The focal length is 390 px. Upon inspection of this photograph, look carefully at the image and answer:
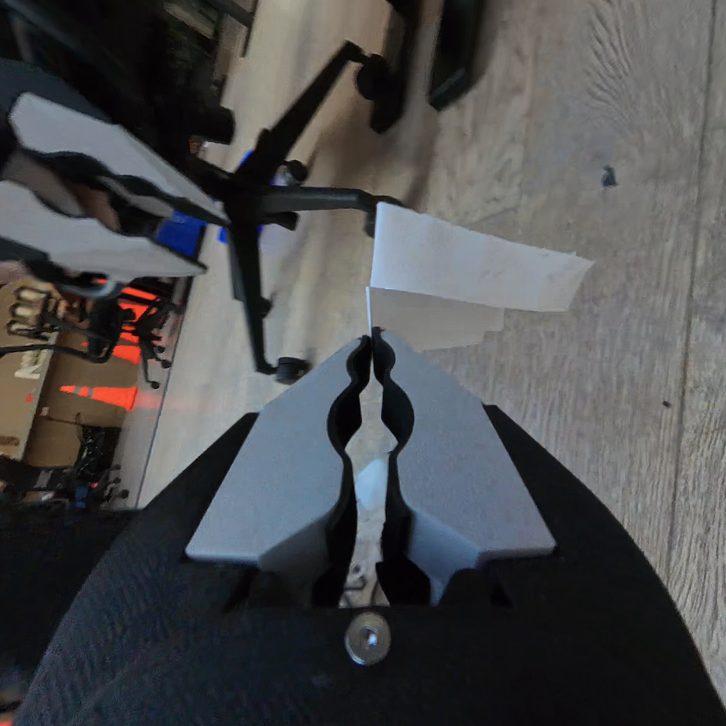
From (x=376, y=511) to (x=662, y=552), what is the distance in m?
0.327

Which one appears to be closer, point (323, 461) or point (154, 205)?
point (323, 461)

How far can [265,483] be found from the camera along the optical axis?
77 millimetres

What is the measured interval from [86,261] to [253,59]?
3.021 m

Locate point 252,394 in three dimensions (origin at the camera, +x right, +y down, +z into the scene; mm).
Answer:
(-305, 87, 1079)

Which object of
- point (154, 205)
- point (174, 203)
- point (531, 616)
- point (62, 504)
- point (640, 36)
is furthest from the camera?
point (640, 36)

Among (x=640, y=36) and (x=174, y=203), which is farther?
(x=640, y=36)

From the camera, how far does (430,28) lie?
2.221 ft

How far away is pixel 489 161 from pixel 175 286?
11.140 ft

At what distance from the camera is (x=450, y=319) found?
0.162 m

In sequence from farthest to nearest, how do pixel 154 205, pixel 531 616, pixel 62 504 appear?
pixel 62 504
pixel 154 205
pixel 531 616

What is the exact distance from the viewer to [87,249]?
0.180 metres

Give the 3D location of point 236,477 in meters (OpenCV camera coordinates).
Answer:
(-0.025, 0.023, 0.078)

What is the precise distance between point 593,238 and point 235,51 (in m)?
4.480

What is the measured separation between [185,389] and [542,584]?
213.9 centimetres

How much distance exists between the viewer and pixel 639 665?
4.9cm

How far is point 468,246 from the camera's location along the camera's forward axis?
0.147 m

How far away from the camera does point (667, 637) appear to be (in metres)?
0.051

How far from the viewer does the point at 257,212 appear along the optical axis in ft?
2.487

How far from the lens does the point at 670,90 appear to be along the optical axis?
319mm

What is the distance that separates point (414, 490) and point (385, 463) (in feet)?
1.381

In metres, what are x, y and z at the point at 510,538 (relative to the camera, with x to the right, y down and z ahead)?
(0.025, 0.030, 0.065)
